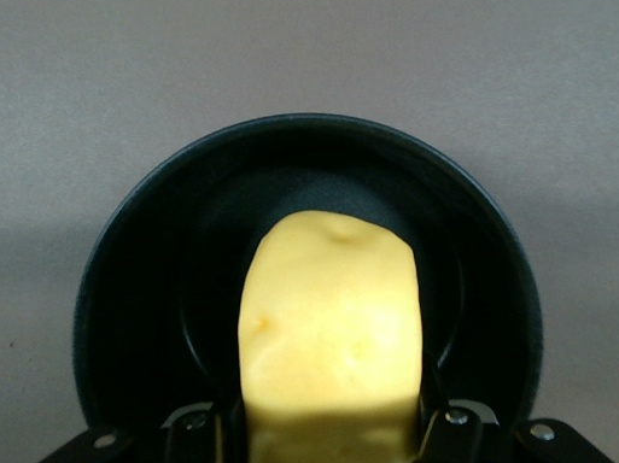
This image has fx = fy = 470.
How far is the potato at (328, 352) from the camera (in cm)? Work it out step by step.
Physical size ≈ 5.0 cm
Edges: (239, 352), (421, 352)
Size in the image = 421 − 239 = 182 px
Distance = focal length × physical size / size in the image = 470 × 5.0 / 182 = 12.9 cm
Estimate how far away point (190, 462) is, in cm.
9.5
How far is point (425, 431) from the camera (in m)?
0.123
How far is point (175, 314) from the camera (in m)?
0.215
